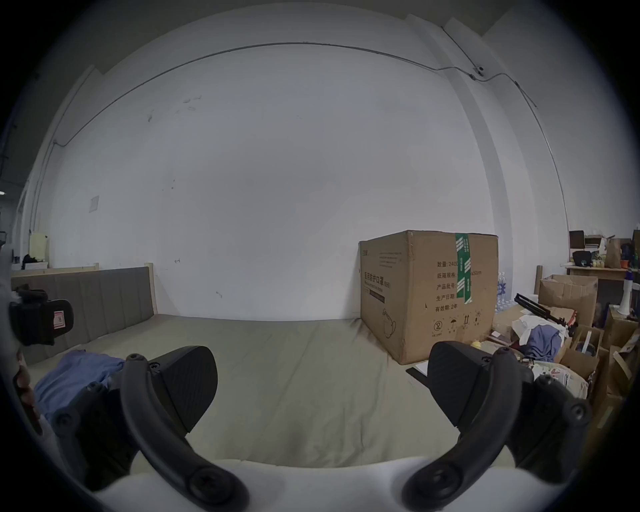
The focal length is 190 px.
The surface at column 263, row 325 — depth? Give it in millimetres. 1051 millimetres
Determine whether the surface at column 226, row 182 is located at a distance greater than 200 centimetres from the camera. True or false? false
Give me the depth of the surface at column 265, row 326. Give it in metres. 1.027 metres
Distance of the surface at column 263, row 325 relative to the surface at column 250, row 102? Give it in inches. 65.9 inches
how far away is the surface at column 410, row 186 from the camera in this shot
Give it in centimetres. 124.5 centimetres
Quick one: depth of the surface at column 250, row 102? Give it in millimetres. 1133 millimetres
